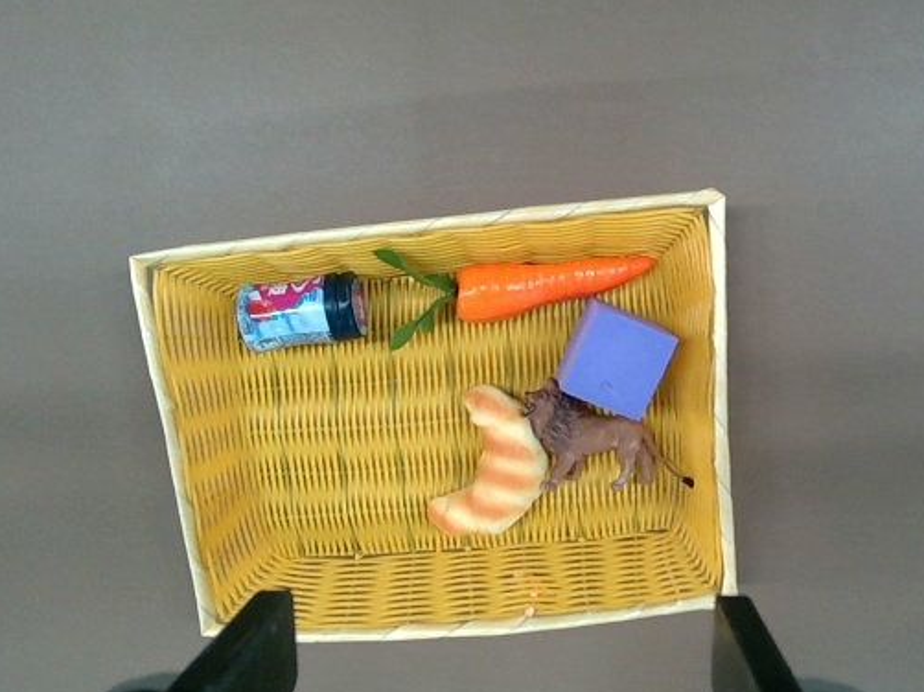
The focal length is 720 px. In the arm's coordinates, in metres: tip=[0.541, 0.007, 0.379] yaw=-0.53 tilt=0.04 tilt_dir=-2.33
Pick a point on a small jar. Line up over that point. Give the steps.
Small jar: at (323, 308)
Where the gripper would land: (543, 354)
Offset right in the image ≈ -0.146 m
Offset up in the image ≈ 0.042 m
Image right, in the arm's axes = (cos(yaw), sin(yaw)) = (cos(-0.53), sin(-0.53)) = (0.863, -0.506)
Image up, in the arm's axes = (-sin(yaw), cos(yaw)) = (0.506, 0.863)
Move = offset right * image right + offset up * image up = -0.146 * (0.863, -0.506) + 0.042 * (0.506, 0.863) = (-0.105, 0.110) m
New position = tip + move = (0.541, 0.007) + (-0.105, 0.110) = (0.436, 0.117) m
Distance to move = sqrt((-0.105)^2 + 0.110^2) = 0.152 m
Already lined up (within 0.02 m)? 0.152 >= 0.02, so no
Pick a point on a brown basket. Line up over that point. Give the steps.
Brown basket: at (310, 451)
Where the gripper would land: (543, 354)
Offset right in the image ≈ -0.181 m
Offset up in the image ≈ -0.073 m
Image right, in the arm's axes = (cos(yaw), sin(yaw)) = (cos(-0.53), sin(-0.53)) = (0.863, -0.506)
Image up, in the arm's axes = (-sin(yaw), cos(yaw)) = (0.506, 0.863)
Move = offset right * image right + offset up * image up = -0.181 * (0.863, -0.506) + (-0.073) * (0.506, 0.863) = (-0.193, 0.029) m
New position = tip + move = (0.541, 0.007) + (-0.193, 0.029) = (0.348, 0.036) m
Distance to move = sqrt((-0.193)^2 + 0.029^2) = 0.195 m
Already lined up (within 0.02 m)? 0.195 >= 0.02, so no
